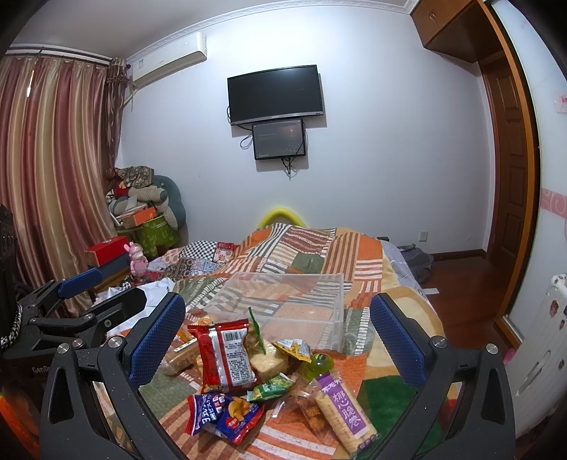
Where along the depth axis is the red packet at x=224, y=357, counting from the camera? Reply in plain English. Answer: The red packet at x=224, y=357 sits about 0.267 m away.
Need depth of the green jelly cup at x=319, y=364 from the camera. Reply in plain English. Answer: Approximately 0.282 m.
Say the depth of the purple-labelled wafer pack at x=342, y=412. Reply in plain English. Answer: Close to 0.186 m.
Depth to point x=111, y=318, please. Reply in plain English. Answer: About 0.097 m from the camera.
